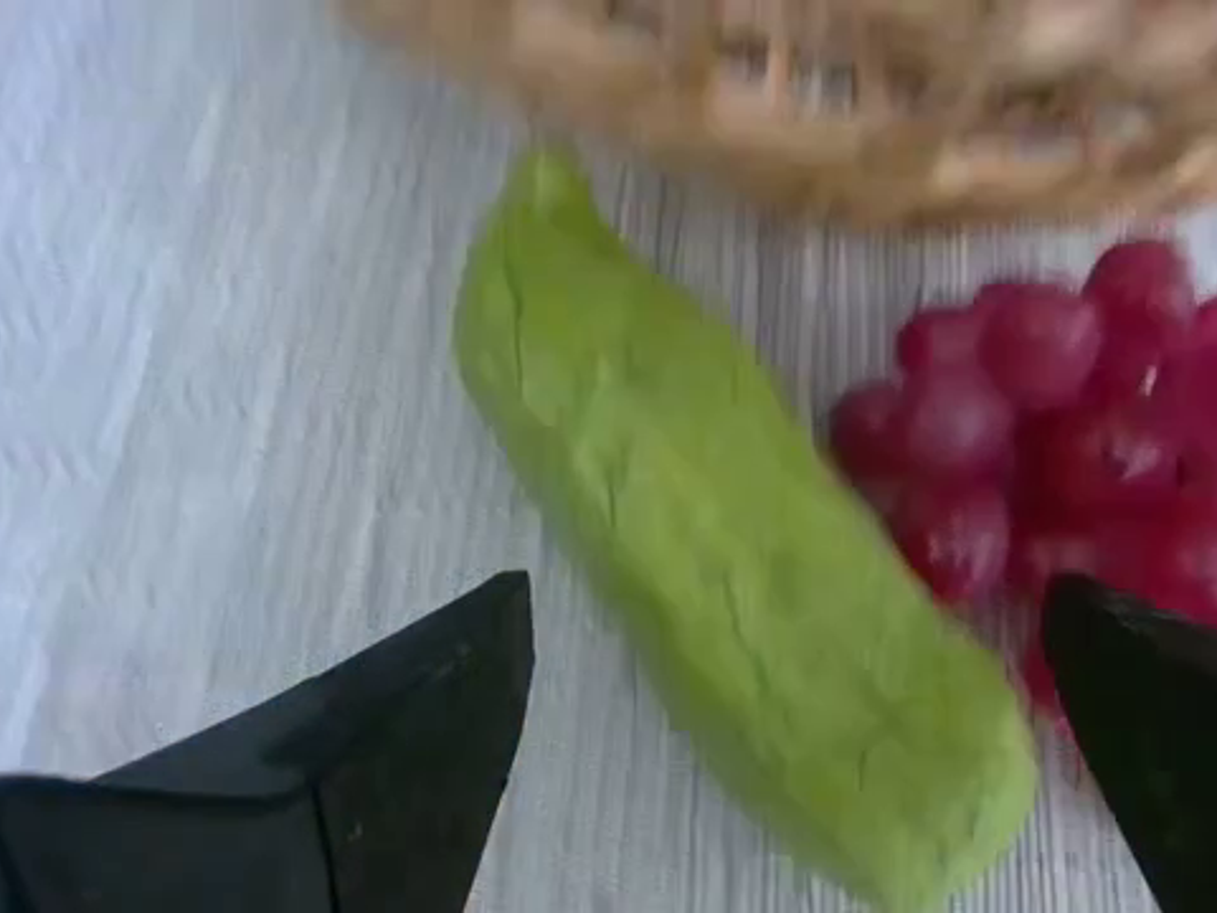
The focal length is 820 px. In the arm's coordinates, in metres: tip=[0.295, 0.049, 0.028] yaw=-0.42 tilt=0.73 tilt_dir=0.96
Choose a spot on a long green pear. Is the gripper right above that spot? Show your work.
Long green pear: at (708, 531)
Where the gripper would land: (803, 601)
Offset right in the image ≈ -0.012 m
Offset up in the image ≈ 0.009 m
Image right, in the arm's axes = (cos(yaw), sin(yaw)) = (cos(-0.42), sin(-0.42)) = (0.913, -0.408)
Image up, in the arm's axes = (-sin(yaw), cos(yaw)) = (0.408, 0.913)
Move = offset right * image right + offset up * image up = -0.012 * (0.913, -0.408) + 0.009 * (0.408, 0.913) = (-0.007, 0.013) m
Target = tip + move = (0.295, 0.049) + (-0.007, 0.013) = (0.288, 0.062) m
Length of the move = sqrt((-0.007)^2 + 0.013^2) = 0.015 m
Lined up (within 0.02 m)? 0.015 < 0.02, so yes
